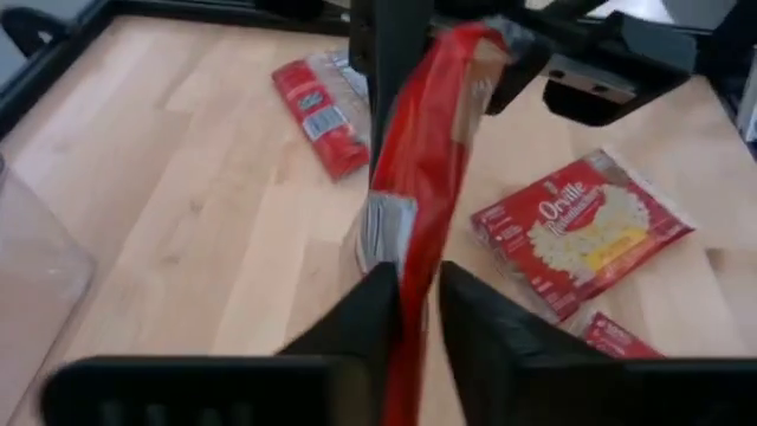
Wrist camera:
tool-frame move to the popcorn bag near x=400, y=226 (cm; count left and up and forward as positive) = (+0.5, +1.9, -0.5)
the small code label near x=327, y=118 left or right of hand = left
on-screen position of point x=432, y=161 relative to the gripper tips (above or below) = above
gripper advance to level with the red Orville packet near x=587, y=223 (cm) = 19.3
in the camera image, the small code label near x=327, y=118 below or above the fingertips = above
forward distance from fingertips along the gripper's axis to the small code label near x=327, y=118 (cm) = 27.3
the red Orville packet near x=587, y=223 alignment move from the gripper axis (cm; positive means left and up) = (-15.6, -5.5)
